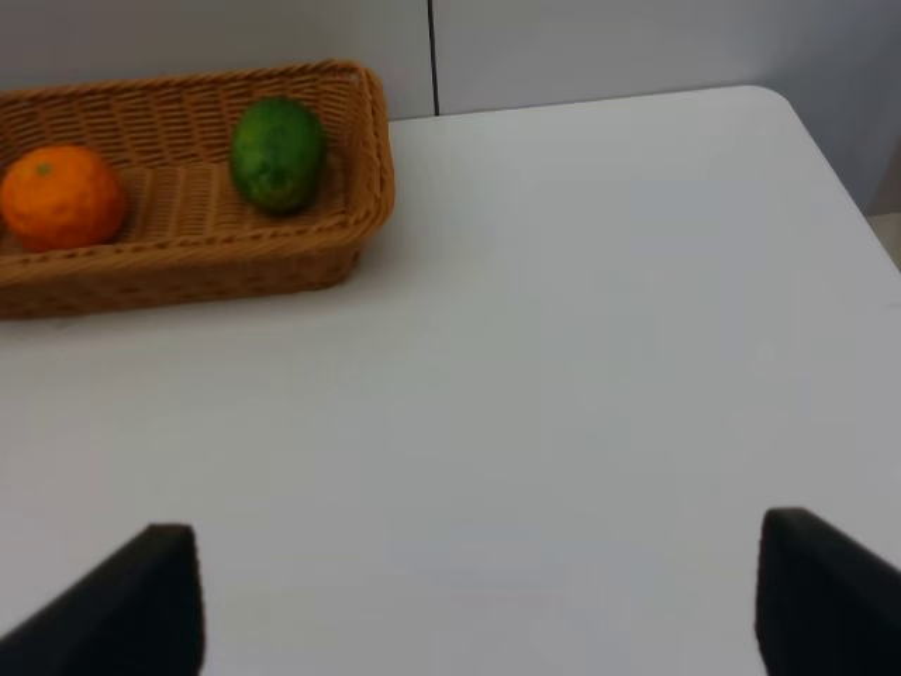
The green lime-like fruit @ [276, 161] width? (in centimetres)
Around 5.3 cm.
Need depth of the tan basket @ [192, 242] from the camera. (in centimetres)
Around 44.7 cm.
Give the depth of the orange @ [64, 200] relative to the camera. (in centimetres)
Around 48.0 cm.
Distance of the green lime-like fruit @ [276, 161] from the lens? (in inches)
Around 19.3 in.
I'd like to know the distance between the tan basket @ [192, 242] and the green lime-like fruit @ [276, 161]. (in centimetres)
Around 7.6 cm.
